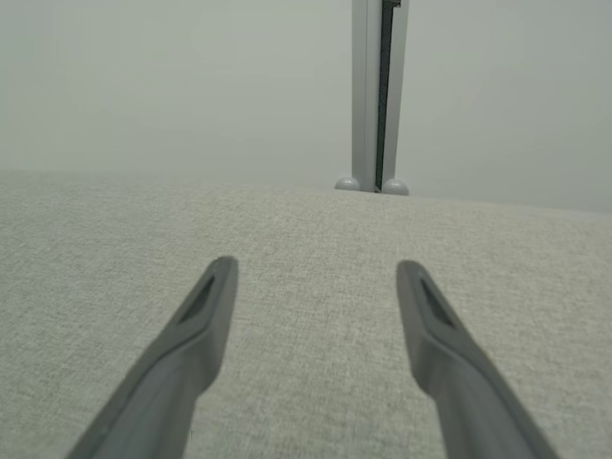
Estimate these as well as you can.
**Question:** From the camera, how far is pixel (380, 451) in millimeters?
**Answer:** around 127 millimeters

**Question:** Using depth, how far is pixel (322, 400) from pixel (16, 404) in millimeters?
**Answer:** around 115 millimeters

**Question:** Could you check if pixel (34, 372) is closer to the camera than 300 millimeters?
**Answer:** yes

**Question:** Please report the distance between the lens and pixel (40, 11). (in millimeters)
**Answer:** around 622 millimeters

**Question:** From the camera, how far is pixel (322, 400) in millimeters?
**Answer:** around 145 millimeters

**Question:** What is the depth value of pixel (342, 456) in millimeters?
**Answer:** around 126 millimeters

**Question:** quick q: pixel (16, 404) farther from cam than pixel (386, 211)?
**Answer:** no

**Question:** How far does pixel (40, 11) sit from pixel (386, 211) in millimeters?
**Answer:** around 651 millimeters

